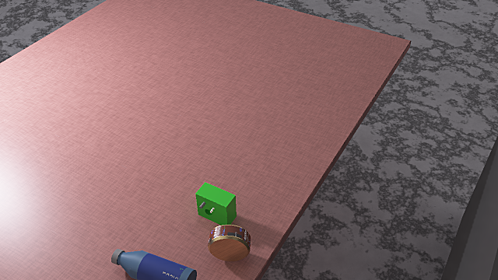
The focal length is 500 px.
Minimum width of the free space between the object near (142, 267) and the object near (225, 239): 5.0 cm
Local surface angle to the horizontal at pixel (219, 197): 0 deg
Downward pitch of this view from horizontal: 42 deg
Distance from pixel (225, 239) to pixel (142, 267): 16.8 cm
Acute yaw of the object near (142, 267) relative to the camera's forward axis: 67 deg
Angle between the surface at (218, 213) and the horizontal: 90 deg
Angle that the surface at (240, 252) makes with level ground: 90 deg
